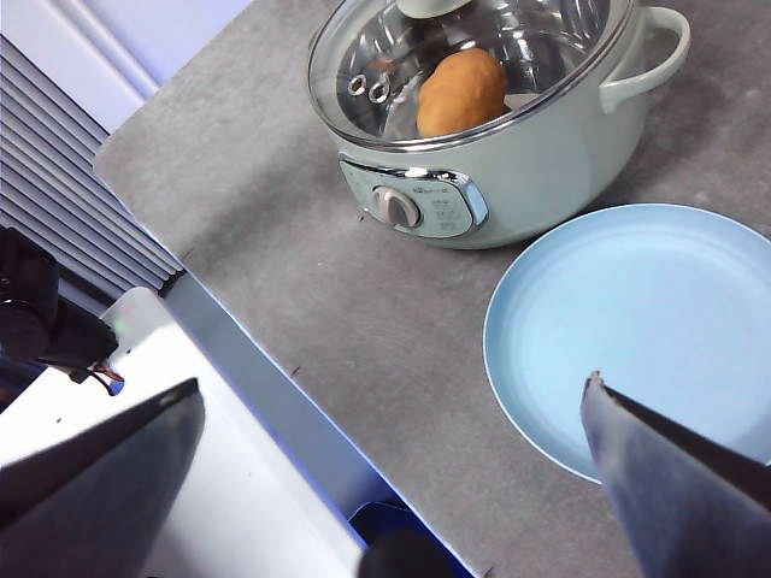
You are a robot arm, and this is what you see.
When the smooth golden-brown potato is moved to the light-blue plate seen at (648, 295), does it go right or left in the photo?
right
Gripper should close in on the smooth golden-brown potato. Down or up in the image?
up
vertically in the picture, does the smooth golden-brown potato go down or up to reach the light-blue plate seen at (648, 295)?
down
